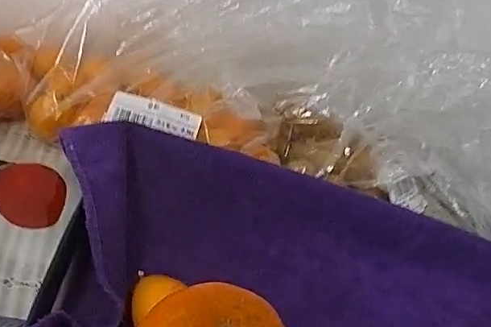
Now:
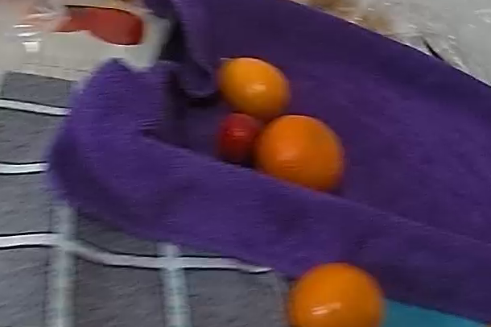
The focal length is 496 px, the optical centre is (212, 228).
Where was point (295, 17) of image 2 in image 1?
[249, 177]
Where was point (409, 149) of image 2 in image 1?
out of view
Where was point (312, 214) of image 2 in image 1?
out of view
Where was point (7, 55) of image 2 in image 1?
out of view
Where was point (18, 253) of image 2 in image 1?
out of view
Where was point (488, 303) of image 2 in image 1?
out of view
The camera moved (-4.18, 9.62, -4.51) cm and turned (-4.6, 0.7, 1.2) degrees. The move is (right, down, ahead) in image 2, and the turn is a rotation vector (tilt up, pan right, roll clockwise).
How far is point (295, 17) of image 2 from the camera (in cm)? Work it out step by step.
Same point in image 1: (249, 177)
Lens distortion: too large to triangulate
Estimated depth ≈ 31.9 cm
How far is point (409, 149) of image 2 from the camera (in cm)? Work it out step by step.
Same point in image 1: out of view, so can't triangulate
Estimated depth ≈ 29.1 cm
